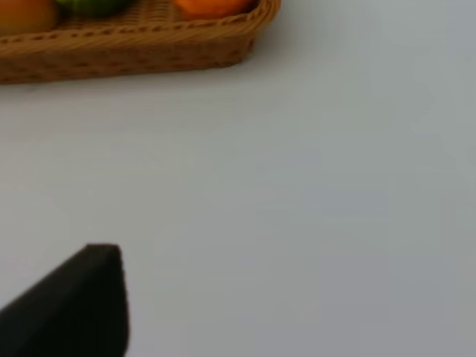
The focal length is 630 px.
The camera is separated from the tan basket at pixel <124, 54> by 51.7 cm.
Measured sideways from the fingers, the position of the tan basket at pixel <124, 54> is 16.2 cm to the left.
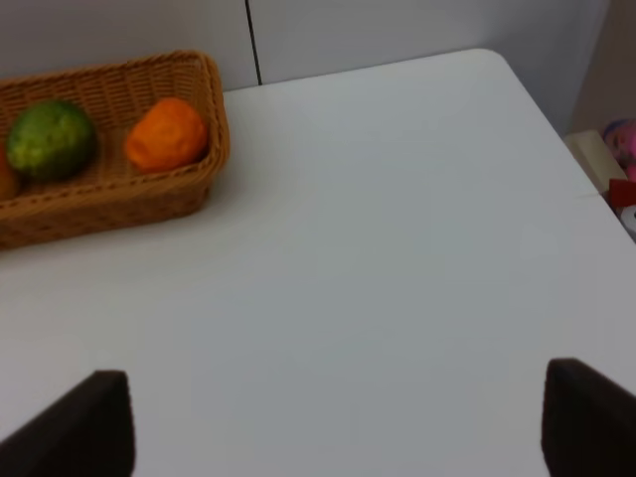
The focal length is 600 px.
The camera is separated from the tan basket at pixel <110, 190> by 48.4 cm.
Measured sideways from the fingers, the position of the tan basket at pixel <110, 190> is 16.8 cm to the left.
